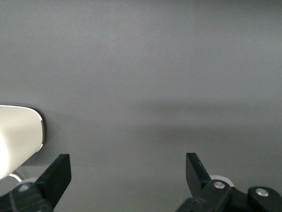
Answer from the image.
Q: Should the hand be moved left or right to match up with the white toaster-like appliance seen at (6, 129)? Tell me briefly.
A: I'd say left.
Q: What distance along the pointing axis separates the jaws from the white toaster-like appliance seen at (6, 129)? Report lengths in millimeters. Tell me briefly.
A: Something like 256 mm.
